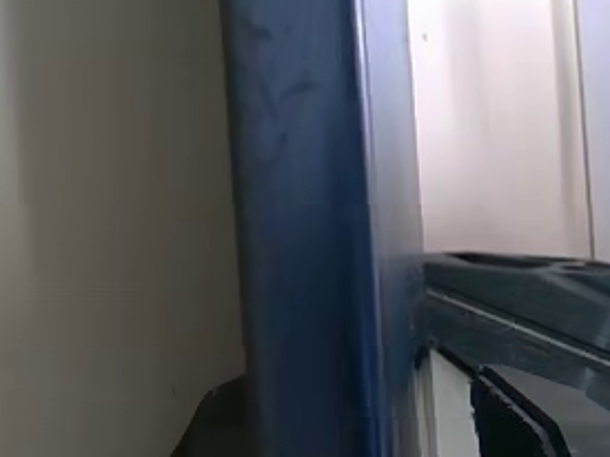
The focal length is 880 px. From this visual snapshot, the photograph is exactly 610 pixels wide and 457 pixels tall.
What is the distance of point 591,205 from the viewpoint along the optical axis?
9.51 inches

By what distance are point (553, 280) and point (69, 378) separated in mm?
76

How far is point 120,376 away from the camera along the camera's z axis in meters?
0.084

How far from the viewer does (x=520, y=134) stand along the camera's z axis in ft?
0.637

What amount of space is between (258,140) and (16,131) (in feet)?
0.101

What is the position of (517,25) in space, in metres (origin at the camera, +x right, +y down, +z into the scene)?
(0.047, -0.044, 0.197)

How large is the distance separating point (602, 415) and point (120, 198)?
0.164ft

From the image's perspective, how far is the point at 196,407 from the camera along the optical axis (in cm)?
8.9

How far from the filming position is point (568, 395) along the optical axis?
8.3 centimetres

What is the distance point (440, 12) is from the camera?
15.7cm

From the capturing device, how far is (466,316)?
0.413 ft

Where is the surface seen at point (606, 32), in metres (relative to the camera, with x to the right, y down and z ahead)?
(0.081, -0.052, 0.239)

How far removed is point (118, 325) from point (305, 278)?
33 mm

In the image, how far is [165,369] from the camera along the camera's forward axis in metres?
0.087

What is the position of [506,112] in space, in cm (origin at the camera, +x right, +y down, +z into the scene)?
(4.2, -2.4, 18.7)

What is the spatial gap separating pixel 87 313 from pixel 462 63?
10.2 cm

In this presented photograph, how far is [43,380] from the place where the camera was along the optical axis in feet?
0.257
